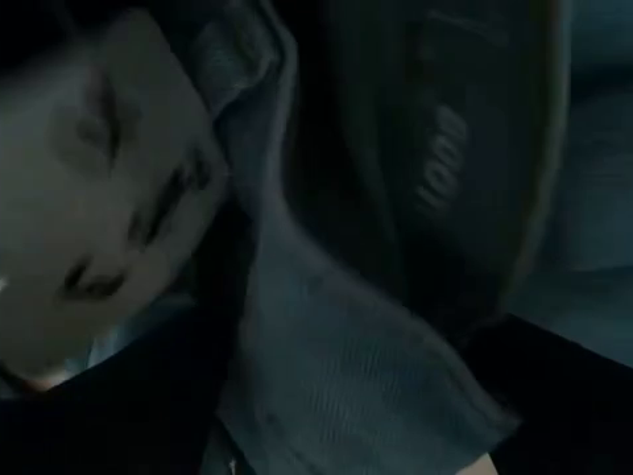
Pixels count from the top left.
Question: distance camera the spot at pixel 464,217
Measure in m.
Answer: That's 0.089m.

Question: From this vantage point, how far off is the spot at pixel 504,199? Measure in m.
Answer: Roughly 0.085m.

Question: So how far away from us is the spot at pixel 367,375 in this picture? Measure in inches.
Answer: The camera is 3.1in from the spot at pixel 367,375.

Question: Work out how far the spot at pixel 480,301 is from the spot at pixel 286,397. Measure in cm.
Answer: Roughly 4.5cm in a straight line.

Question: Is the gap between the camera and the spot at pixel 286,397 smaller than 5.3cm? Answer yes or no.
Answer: No

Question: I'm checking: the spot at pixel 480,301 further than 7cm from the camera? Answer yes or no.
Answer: Yes

